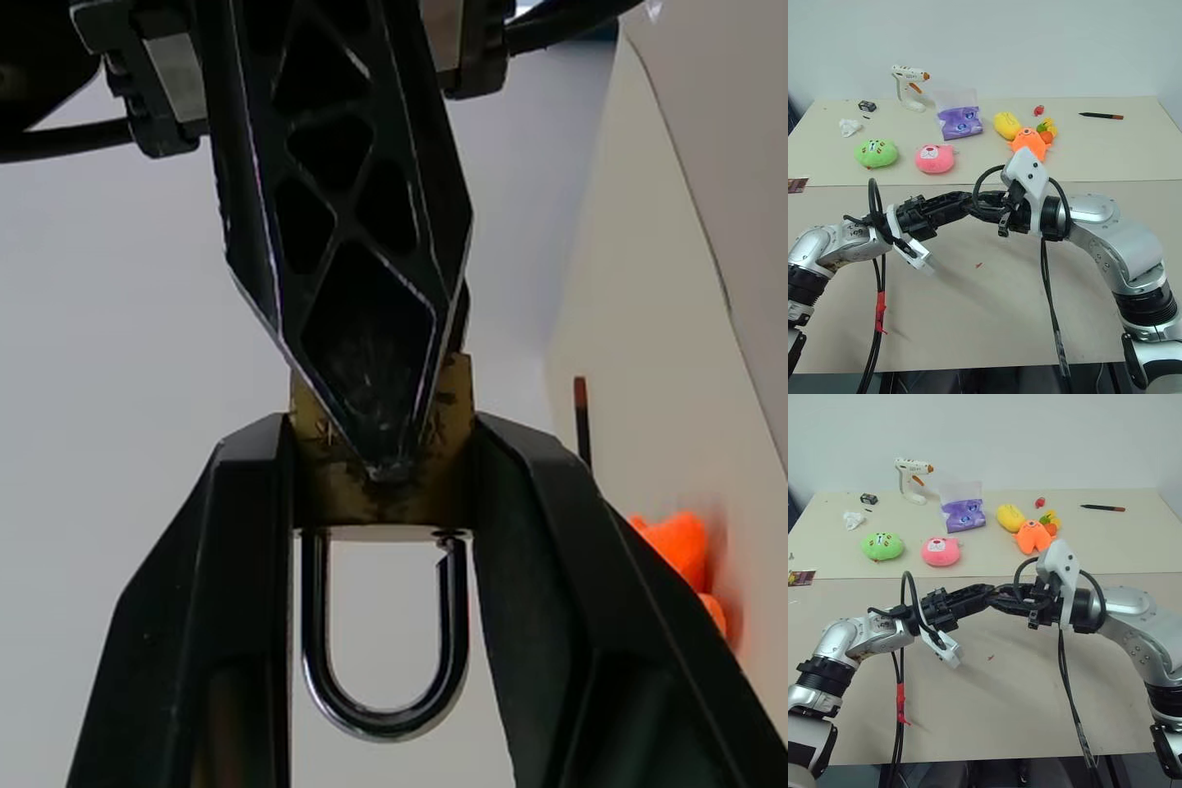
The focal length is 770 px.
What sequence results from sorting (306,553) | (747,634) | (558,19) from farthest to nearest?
1. (747,634)
2. (558,19)
3. (306,553)

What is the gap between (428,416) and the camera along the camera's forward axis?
86 millimetres

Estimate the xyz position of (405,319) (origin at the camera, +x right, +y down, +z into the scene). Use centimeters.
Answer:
(0.1, -0.8, 8.5)

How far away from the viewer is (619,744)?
2.55 inches

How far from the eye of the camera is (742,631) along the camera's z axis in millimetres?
351

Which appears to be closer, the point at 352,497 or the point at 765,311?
the point at 352,497

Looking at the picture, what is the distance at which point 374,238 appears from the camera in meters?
0.081

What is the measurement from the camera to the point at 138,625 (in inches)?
2.45

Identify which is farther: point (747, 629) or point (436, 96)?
point (747, 629)

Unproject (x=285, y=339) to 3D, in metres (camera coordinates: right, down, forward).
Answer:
(-0.012, -0.006, 0.083)

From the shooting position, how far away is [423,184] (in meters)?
0.081

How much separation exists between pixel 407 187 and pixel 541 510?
0.036m

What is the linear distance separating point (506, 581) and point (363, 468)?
0.019 meters

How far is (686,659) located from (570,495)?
0.018 metres

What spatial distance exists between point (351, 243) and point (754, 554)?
32.1 cm

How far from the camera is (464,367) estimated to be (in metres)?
0.089

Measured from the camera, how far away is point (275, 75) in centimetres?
8.1

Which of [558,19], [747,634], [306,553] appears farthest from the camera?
[747,634]

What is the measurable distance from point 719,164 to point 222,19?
0.392 m

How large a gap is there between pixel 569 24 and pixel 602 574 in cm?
10.3

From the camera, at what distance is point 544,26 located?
5.18 inches

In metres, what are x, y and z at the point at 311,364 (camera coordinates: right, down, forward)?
(-0.009, -0.003, 0.085)

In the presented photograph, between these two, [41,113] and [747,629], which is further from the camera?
[747,629]
